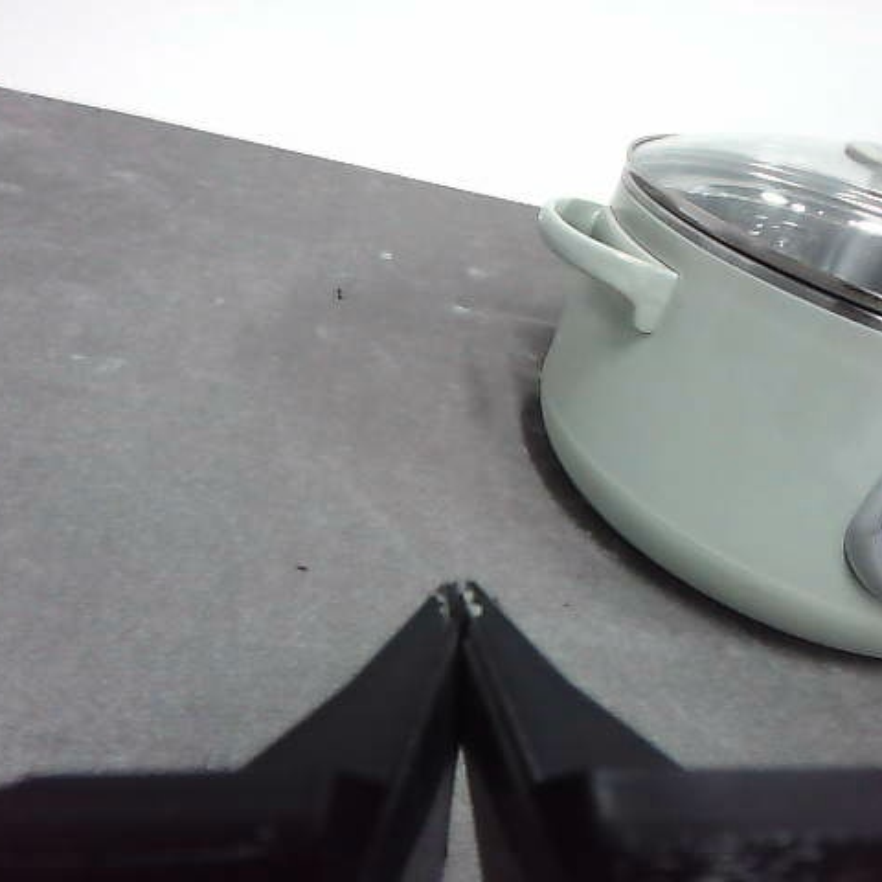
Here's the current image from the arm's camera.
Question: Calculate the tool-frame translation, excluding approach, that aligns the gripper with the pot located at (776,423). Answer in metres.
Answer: Go 0.109 metres to the right and 0.023 metres down.

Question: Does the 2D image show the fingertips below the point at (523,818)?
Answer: No.

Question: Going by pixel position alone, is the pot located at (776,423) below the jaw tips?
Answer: No.

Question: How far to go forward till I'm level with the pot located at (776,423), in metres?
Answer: About 0.156 metres.

